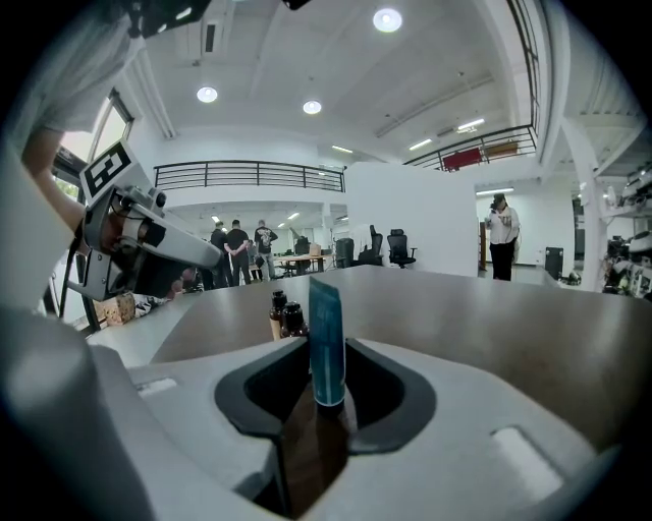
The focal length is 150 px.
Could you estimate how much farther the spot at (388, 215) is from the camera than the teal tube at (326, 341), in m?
approximately 3.75 m
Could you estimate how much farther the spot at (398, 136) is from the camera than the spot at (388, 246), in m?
approximately 1.59 m
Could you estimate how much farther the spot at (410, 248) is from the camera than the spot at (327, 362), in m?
approximately 3.40 m
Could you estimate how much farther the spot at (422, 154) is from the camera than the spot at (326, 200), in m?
approximately 0.95 m
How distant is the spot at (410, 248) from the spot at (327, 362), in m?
approximately 3.97 m
